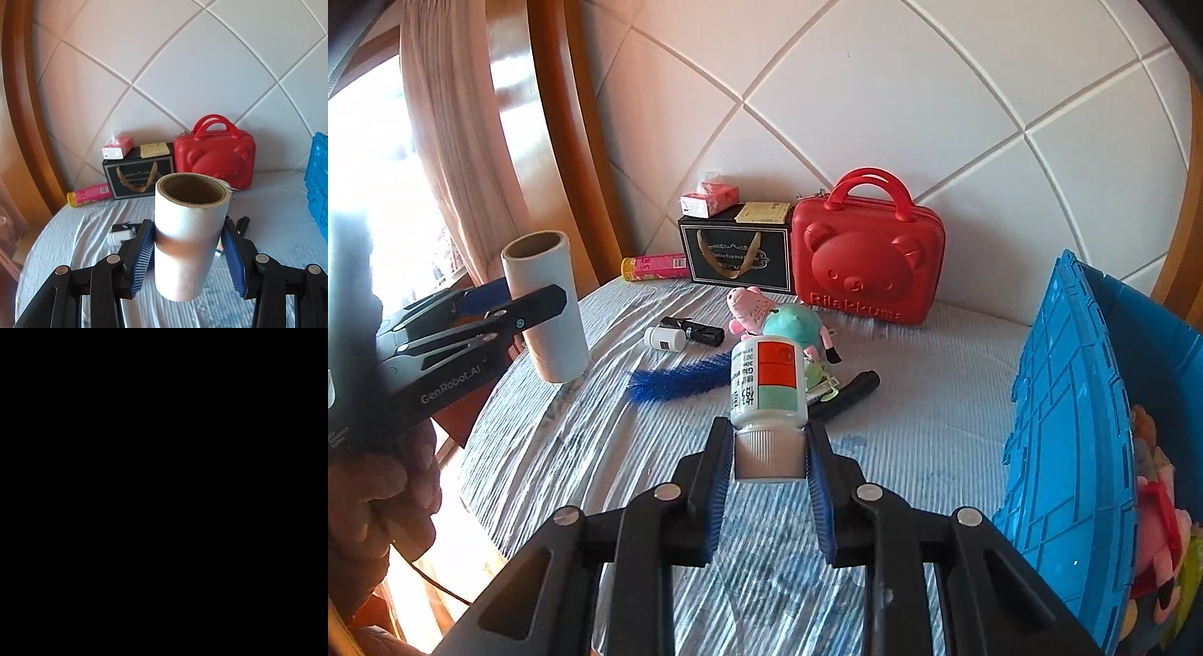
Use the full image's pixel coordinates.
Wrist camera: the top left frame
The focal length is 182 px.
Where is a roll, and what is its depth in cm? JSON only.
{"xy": [188, 240], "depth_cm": 9.5}
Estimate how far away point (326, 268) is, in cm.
38.7
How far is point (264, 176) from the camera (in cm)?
82.8
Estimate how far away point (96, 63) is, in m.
0.547
